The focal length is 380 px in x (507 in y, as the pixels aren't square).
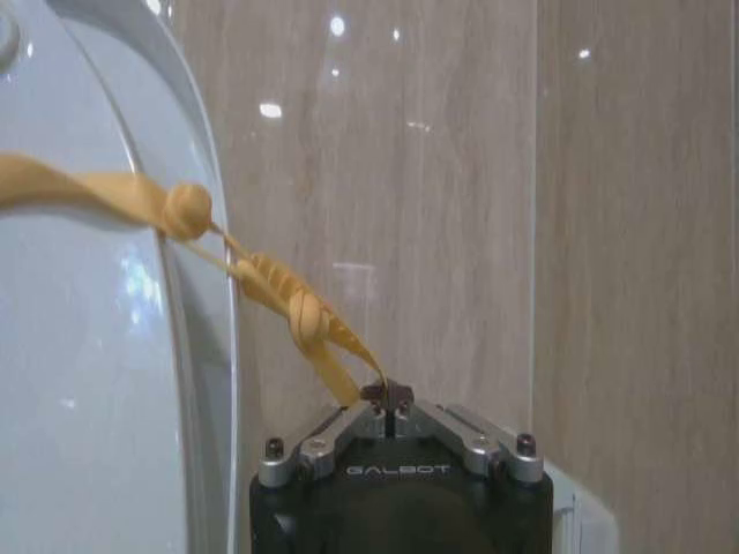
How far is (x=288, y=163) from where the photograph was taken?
54.3cm

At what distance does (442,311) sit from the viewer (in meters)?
0.566

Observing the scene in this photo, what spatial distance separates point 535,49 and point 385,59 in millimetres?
243

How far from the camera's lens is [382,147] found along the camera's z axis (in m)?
0.563

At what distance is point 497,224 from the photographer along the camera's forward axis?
1.904ft

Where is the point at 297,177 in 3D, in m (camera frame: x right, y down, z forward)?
(-0.109, -0.118, 0.549)

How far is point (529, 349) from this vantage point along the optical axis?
570 millimetres

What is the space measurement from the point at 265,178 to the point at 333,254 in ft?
0.422

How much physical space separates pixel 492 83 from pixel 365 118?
0.684 feet

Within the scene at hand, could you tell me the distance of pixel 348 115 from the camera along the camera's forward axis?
559 millimetres

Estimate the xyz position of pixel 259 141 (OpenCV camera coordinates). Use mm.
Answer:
(-164, -157, 544)

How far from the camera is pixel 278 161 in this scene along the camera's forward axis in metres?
0.542

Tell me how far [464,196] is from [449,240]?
0.188ft

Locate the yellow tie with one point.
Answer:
[271, 296]

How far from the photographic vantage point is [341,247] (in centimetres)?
55.3
